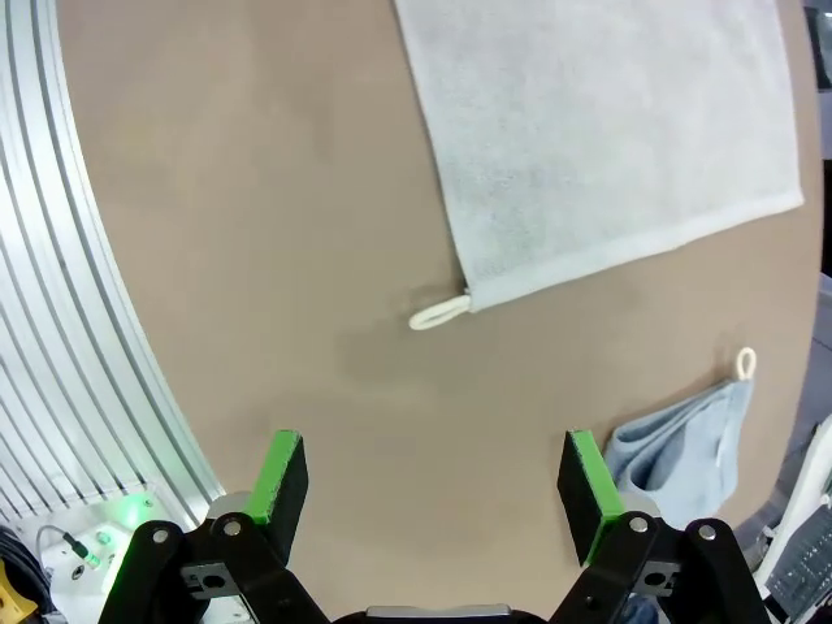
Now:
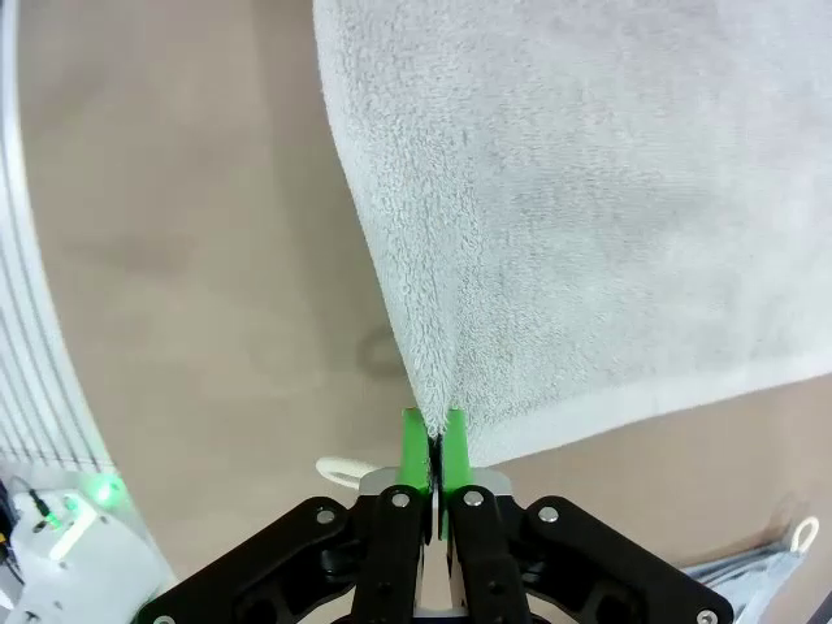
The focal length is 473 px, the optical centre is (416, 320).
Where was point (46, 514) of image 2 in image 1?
[84, 555]
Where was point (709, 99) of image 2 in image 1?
[596, 61]
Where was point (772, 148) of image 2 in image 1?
[643, 85]
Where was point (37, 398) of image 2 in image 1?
[51, 440]
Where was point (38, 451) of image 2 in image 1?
[58, 497]
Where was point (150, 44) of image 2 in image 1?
[209, 65]
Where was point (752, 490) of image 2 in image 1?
[691, 333]
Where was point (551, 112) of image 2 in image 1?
[501, 86]
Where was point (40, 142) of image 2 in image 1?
[104, 154]
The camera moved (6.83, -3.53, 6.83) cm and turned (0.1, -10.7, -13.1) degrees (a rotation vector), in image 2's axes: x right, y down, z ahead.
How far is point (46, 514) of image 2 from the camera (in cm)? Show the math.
In image 1: (84, 555)
Lens distortion: too large to triangulate
Estimated depth: about 35.2 cm
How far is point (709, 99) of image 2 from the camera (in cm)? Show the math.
In image 1: (596, 61)
Lens distortion: too large to triangulate
Estimated depth: about 14.3 cm
